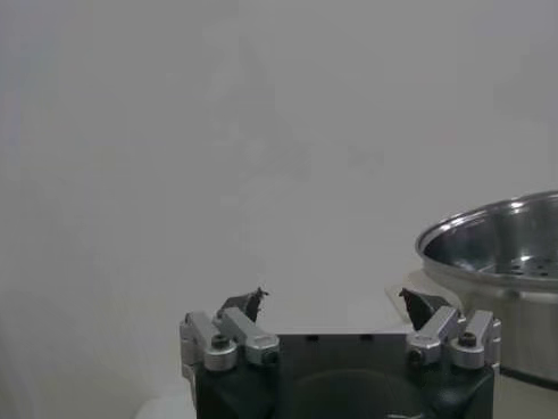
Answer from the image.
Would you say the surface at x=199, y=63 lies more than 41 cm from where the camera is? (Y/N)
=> Y
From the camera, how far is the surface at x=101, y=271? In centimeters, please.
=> 62.4 cm
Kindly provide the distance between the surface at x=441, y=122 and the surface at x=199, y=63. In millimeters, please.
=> 407 mm
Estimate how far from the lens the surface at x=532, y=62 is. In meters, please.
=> 0.605 m
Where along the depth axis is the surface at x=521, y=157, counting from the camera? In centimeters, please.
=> 62.5 cm
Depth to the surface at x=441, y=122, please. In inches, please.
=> 24.2 in
